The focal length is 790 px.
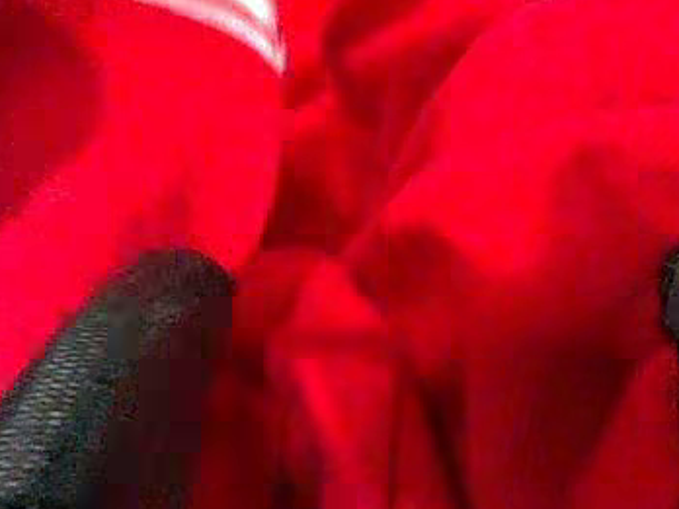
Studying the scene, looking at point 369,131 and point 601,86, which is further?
point 369,131

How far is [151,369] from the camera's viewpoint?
77 millimetres

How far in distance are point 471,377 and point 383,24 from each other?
7.0cm

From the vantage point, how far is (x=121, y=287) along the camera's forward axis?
0.085m

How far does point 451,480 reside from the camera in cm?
10.0

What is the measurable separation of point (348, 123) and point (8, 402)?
0.283 ft

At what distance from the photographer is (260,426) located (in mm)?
109

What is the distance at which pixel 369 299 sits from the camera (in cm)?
11.3

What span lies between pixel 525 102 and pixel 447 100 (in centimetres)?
1.5

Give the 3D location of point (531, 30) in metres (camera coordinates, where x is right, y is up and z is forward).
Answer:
(0.027, 0.032, 0.107)

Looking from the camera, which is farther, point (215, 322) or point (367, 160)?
point (367, 160)

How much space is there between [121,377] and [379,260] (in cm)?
4.8

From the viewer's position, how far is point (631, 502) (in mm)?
92

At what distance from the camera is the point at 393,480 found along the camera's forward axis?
0.099m

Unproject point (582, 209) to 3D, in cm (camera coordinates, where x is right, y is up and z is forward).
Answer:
(2.9, 0.5, 9.2)

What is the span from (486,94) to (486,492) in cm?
5.3

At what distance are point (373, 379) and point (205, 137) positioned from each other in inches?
1.82

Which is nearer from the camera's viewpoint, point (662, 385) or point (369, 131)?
point (662, 385)

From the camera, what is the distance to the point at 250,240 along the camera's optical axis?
0.117 metres

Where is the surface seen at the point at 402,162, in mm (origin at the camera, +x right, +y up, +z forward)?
(11, 15, 130)

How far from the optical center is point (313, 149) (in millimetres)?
139
